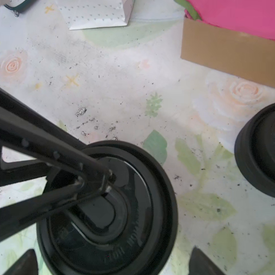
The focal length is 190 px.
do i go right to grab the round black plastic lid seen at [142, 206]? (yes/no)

Yes.

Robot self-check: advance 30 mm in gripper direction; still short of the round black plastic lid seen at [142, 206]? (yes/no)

No.

